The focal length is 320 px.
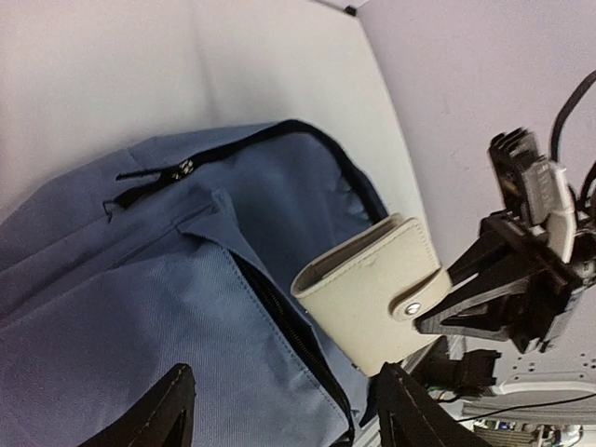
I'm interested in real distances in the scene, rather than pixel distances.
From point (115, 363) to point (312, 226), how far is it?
0.186m

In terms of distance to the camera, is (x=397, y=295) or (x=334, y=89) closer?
(x=397, y=295)

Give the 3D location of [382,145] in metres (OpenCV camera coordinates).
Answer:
(0.171, -0.133, 0.561)

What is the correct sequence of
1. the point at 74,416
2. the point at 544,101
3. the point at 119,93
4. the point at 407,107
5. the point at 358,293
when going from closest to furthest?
the point at 74,416 → the point at 358,293 → the point at 119,93 → the point at 544,101 → the point at 407,107

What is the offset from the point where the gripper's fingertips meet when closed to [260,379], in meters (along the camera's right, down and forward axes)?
(-0.017, 0.038, 0.067)

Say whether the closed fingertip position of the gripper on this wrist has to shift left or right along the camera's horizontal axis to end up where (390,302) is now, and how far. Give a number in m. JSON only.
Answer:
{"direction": "right", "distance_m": 0.058}

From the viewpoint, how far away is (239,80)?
36.7 cm

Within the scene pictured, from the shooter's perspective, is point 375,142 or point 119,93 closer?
point 119,93

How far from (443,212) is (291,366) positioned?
570 mm

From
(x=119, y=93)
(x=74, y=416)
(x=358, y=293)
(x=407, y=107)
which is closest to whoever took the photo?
(x=74, y=416)

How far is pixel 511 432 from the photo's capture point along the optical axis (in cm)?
193.5

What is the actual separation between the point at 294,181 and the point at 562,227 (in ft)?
0.701

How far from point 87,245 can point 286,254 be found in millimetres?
140

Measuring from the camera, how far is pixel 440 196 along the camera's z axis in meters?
0.622

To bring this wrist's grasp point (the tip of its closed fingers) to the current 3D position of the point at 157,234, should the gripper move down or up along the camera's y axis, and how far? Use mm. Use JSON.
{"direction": "up", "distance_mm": 42}

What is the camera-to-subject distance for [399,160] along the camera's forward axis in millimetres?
594

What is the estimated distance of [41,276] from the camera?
0.140 m

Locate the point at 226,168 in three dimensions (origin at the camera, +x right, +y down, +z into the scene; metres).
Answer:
(-0.048, -0.038, 0.237)

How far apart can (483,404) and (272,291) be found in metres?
0.792

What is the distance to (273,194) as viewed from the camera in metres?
0.253

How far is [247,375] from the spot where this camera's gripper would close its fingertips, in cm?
7.6

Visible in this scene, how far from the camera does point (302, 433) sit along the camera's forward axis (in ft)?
0.521

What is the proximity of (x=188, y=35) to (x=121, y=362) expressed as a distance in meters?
0.355

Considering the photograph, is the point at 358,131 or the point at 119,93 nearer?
the point at 119,93

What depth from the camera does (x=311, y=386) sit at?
17.0cm

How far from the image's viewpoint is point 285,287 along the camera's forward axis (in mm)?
225

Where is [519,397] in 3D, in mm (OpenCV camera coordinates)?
(549, 430, 537)
